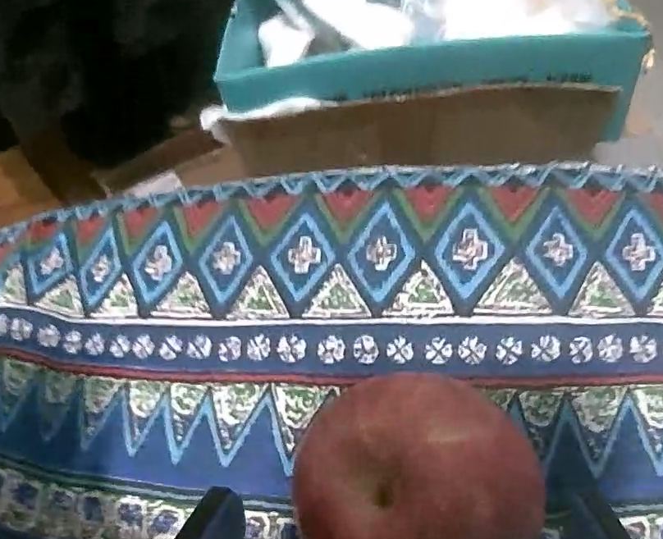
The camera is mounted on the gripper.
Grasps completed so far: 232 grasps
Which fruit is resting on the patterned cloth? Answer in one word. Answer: Apple
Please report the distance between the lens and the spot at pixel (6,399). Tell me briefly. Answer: Estimated at 7.9 inches.
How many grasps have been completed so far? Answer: So far, 232 grasps have been completed.
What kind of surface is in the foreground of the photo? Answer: It is a surface covered with a mostly blue patterned cloth.
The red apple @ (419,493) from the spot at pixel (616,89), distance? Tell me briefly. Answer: My estimate is 15.0 inches.
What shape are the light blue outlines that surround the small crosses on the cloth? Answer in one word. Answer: Diamonds
